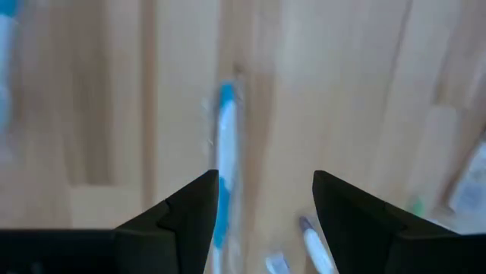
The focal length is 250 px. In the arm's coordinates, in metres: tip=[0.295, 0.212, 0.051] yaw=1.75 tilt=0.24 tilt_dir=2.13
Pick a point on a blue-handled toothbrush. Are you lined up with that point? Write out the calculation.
Blue-handled toothbrush: pixel (225, 144)
Where the gripper would land: (239, 142)
Gap right in the picture ≈ -0.010 m
Gap up in the picture ≈ 0.000 m
Picture right, in the arm's axes = (cos(yaw), sin(yaw)) = (cos(1.75), sin(1.75)) = (-0.178, 0.984)
Picture up, in the arm's axes = (-sin(yaw), cos(yaw)) = (-0.984, -0.178)
Move = gap right · picture right + gap up · picture up = -0.010 · (-0.178, 0.984) + 0.000 · (-0.984, -0.178) = (0.002, -0.010) m
Target = tip + move = (0.295, 0.212) + (0.002, -0.010) = (0.297, 0.202) m
Length of the move = √(0.002² + (-0.010)²) = 0.010 m
Lined up (within 0.02 m)? 0.010 < 0.02, so yes
